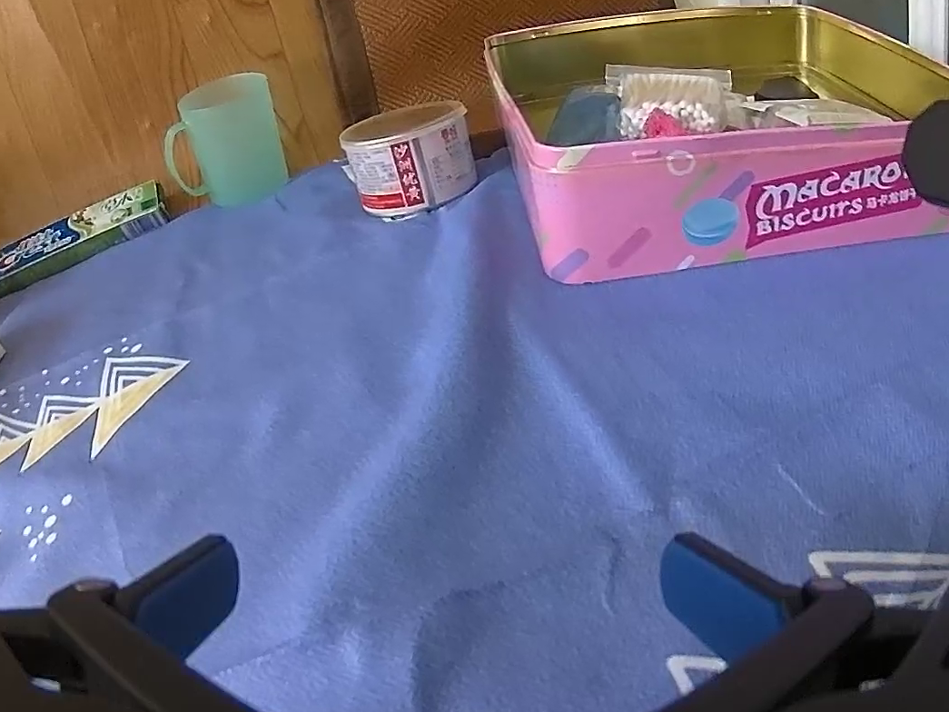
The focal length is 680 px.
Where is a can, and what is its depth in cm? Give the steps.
Position in the image: (410, 163)
Edge pixels: (347, 176), (471, 146)
Size in the image = sqrt((471 - 347)^2 + (176 - 146)^2) = 128 px
Actual size: about 8.4 cm
Depth = focal length * actual size / size in the image = 680 * 8.4 / 128 = 44.6 cm
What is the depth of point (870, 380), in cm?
23.7
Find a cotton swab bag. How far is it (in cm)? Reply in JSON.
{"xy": [670, 100], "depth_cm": 36.7}
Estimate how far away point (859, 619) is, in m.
0.08
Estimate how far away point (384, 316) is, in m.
0.33
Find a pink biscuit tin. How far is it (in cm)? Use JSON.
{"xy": [732, 212], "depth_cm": 29.8}
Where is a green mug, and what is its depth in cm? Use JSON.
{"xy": [228, 142], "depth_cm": 52.0}
